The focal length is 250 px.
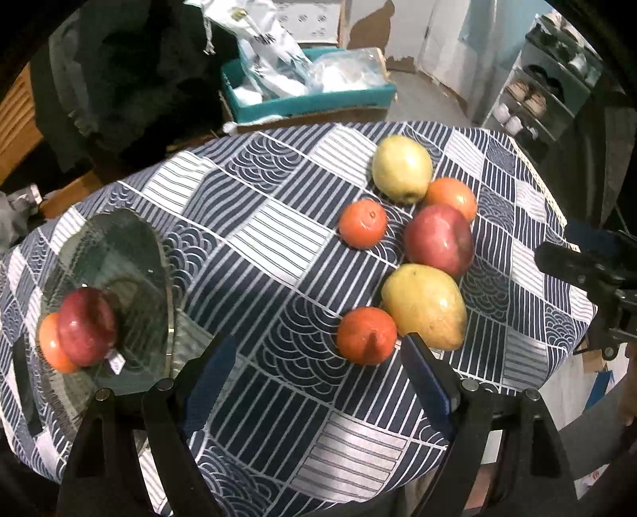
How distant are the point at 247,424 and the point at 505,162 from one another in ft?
1.752

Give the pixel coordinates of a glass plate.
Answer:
(131, 247)

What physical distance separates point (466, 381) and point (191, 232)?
231 mm

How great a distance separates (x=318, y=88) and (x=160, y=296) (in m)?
0.473

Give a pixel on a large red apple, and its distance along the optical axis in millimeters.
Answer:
[438,239], 184 millimeters

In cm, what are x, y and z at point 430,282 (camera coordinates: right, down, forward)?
(8.5, 1.1, 16.8)

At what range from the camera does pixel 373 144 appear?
28.2 cm

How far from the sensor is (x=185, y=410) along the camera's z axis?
6.0 centimetres

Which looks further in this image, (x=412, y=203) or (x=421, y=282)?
(x=412, y=203)

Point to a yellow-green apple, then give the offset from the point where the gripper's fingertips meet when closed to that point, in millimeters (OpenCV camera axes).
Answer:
(402,167), offset (88, -137, 93)

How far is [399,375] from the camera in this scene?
0.606 ft

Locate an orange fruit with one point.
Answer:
[50, 346]

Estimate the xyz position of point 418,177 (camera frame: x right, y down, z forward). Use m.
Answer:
(0.105, -0.093, 0.225)

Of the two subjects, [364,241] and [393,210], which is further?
[393,210]

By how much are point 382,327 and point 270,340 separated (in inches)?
3.34

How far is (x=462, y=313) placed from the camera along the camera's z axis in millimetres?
162

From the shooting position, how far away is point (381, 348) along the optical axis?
0.160m

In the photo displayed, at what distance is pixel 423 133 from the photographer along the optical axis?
11.81 inches

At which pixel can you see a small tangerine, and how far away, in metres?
(362, 224), 0.205 metres

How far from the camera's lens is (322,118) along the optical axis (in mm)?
424

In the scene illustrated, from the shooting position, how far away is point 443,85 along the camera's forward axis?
3.877 feet

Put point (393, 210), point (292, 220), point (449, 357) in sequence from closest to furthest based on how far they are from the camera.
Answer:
point (449, 357)
point (292, 220)
point (393, 210)

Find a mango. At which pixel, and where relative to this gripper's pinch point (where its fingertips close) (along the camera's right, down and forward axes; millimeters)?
(424,304), offset (77, -9, 31)
